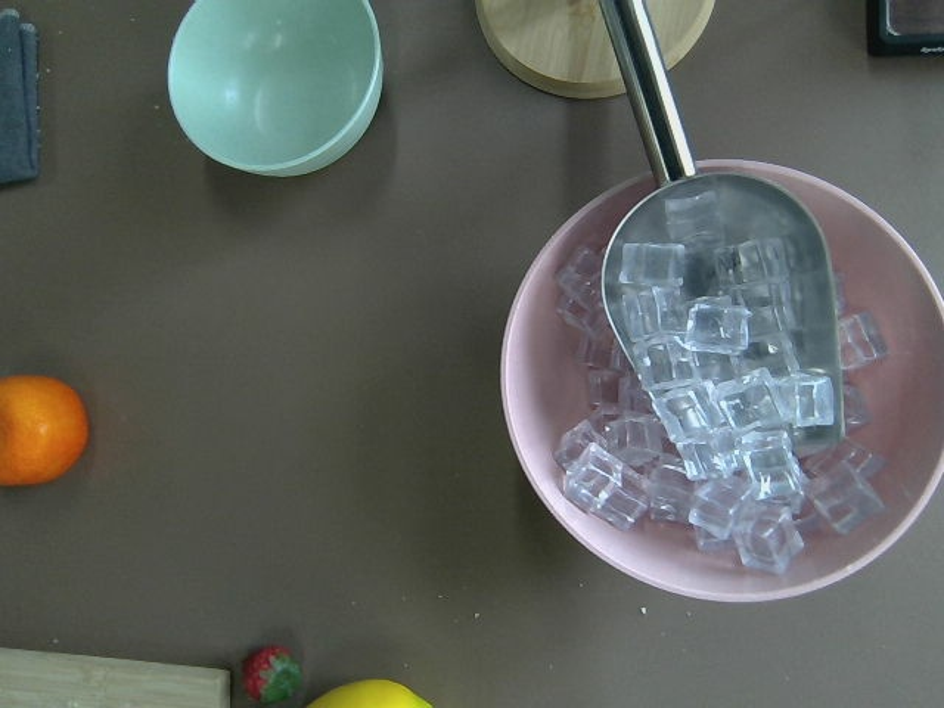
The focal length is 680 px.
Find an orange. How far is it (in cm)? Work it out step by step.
Position in the image: (44, 421)
Endpoints: (44, 376), (44, 481)
Size in pixels = 481 - 376 = 105 px
Real size ≈ 6.7 cm
Distance = focal length * real size / size in pixels = 680 * 6.7 / 105 = 43.4 cm
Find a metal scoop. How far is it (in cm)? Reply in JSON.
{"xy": [755, 207], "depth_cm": 31.0}
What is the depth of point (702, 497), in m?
0.321
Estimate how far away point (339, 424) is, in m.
0.436
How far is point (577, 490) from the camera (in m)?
0.337
